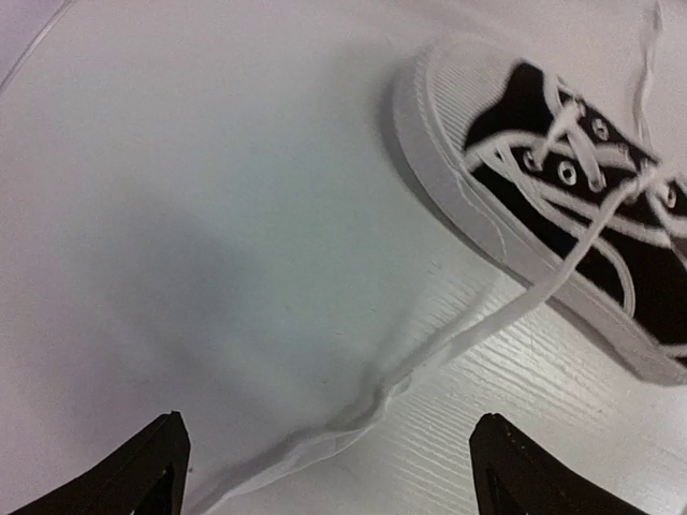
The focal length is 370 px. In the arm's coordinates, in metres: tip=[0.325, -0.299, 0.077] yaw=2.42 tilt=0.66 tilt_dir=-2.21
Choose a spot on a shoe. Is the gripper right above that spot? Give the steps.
Shoe: pixel (509, 149)
Where the gripper would land: (346, 389)
Error right in the image ≈ 0.073 m
Error up in the image ≈ 0.104 m
Image right, in the arm's axes = (cos(yaw), sin(yaw)) = (cos(2.42), sin(2.42)) = (-0.751, 0.661)
Image up, in the arm's axes = (-sin(yaw), cos(yaw)) = (-0.661, -0.751)
Move = error right × image right + error up × image up = 0.073 × (-0.751, 0.661) + 0.104 × (-0.661, -0.751) = (-0.124, -0.030) m
Target = tip + move = (0.325, -0.299) + (-0.124, -0.030) = (0.201, -0.329) m
Distance to move = √((-0.124)² + (-0.030)²) = 0.128 m
Lined up (within 0.02 m)? 0.128 ≥ 0.02, so no
